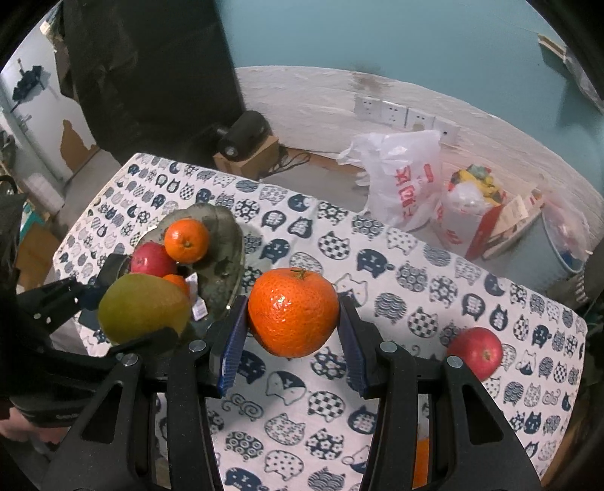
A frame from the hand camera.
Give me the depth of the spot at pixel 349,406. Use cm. Maybe 20.2 centimetres.
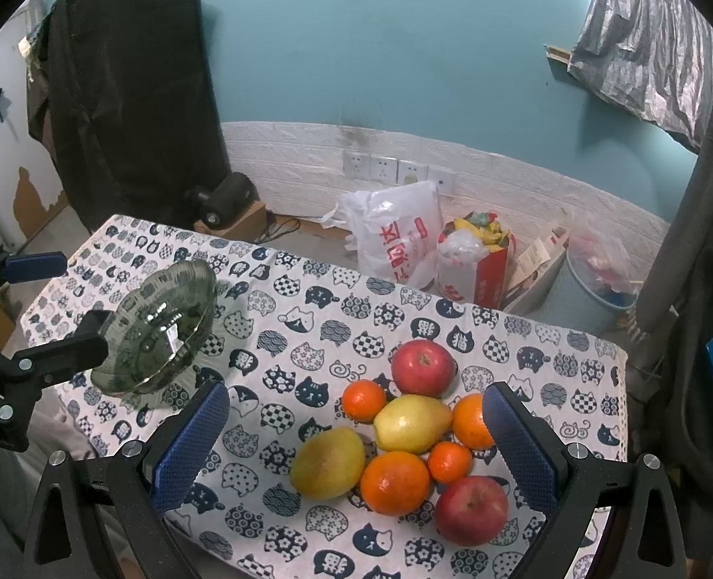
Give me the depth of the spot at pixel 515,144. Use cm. Maybe 63.9 centimetres.
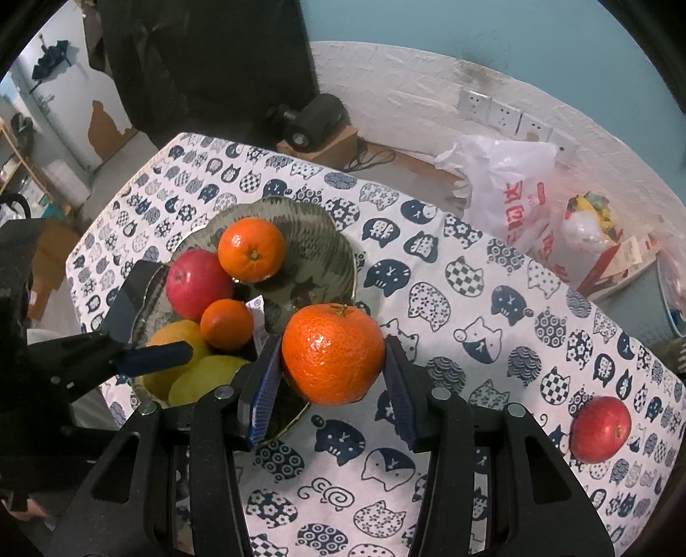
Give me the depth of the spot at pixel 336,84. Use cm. Maybe 71.3 centimetres.
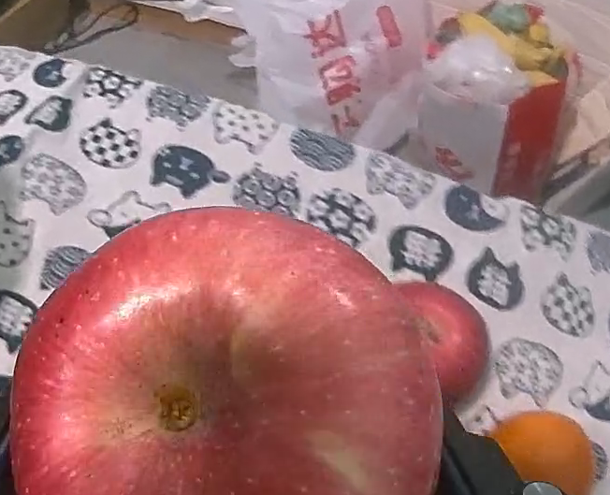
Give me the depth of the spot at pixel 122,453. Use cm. Maybe 6.9 centimetres.
